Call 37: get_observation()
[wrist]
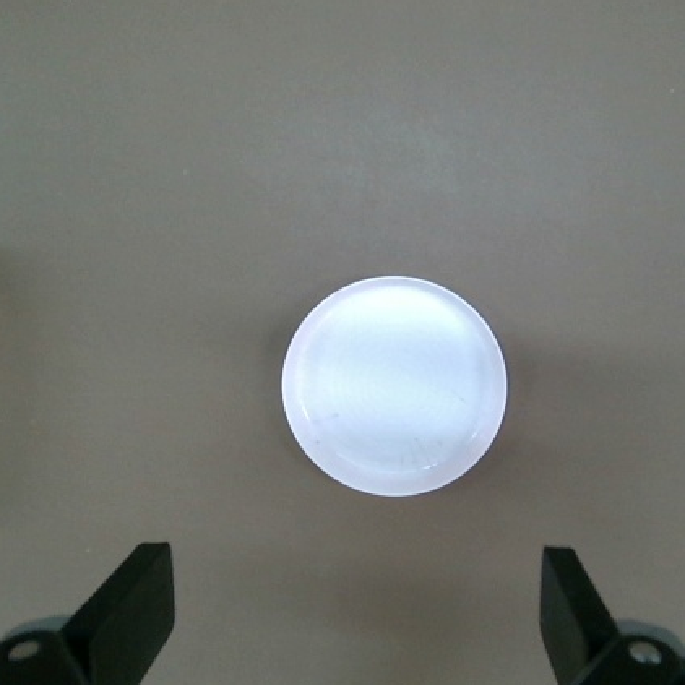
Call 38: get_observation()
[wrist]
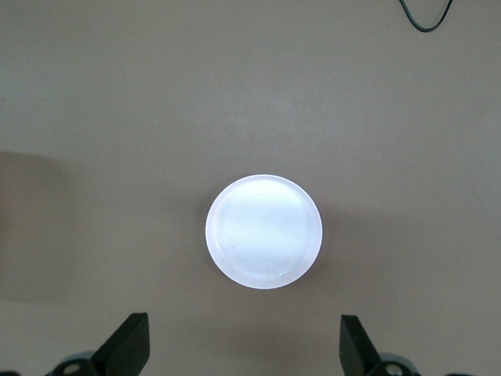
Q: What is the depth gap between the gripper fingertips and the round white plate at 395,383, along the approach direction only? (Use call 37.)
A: 364 mm
